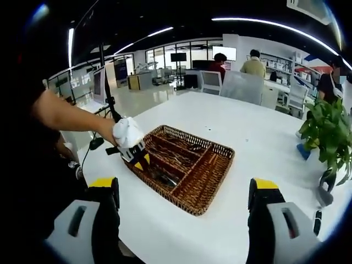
[request] Is the basket located at (209, 181) nearer to the camera than the point at (149, 72), or the other way round? Format: JSON
[reply] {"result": "basket located at (209, 181)"}
[request] Which one is closer to the lens, the point at (119, 180) or the point at (178, 85), in this image? Format: JSON
[reply] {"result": "point at (119, 180)"}
[request] Roughly how far is the point at (126, 156) from the basket located at (209, 181) in the actual scene? In feet, please. No need to be exact. Format: JSON
[reply] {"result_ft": 1}
[request] Of the point at (126, 156) and the point at (140, 101), which lies nearer to the camera? Format: JSON
[reply] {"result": "point at (126, 156)"}
[request] which is nearer, the point at (90, 176) or the point at (138, 82)
Format: JSON
[reply] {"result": "point at (90, 176)"}
[request] What's the distance between the point at (178, 85) and the point at (119, 180)? In feet, please. No need to be exact. Format: JSON
[reply] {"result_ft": 16}
